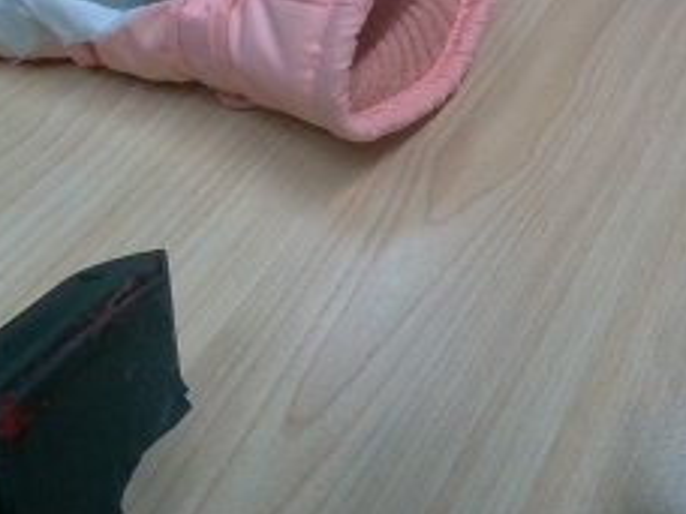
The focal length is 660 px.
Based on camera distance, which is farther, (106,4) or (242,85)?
(106,4)

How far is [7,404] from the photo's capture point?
0.064 meters

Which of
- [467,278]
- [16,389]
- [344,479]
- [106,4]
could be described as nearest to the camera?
[16,389]

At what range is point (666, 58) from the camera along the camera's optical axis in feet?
0.606

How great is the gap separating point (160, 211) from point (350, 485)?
92 mm

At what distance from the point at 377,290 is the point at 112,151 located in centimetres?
9.6

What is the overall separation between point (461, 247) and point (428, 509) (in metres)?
0.062

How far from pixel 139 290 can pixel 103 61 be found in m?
0.150

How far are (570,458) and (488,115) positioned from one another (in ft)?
0.328

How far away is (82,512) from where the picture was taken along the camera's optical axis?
0.075 metres

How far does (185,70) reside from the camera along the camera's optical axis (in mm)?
192

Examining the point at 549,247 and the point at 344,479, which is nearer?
the point at 344,479

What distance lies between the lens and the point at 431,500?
0.119 m

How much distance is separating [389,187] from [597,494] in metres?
0.089

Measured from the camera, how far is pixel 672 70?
181 mm

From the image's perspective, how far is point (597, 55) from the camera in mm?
190

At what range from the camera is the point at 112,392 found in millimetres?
81

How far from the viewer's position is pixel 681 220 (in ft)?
0.485

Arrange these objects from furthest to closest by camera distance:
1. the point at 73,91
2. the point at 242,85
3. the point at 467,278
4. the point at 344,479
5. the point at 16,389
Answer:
the point at 73,91, the point at 242,85, the point at 467,278, the point at 344,479, the point at 16,389

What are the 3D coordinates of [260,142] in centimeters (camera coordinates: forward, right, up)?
(18.9, -2.3, 3.2)

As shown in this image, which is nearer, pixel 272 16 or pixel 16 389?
pixel 16 389

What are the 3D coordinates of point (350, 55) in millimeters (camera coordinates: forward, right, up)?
(154, 2, 47)

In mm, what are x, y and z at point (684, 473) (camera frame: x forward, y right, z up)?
(113, 63, -40)
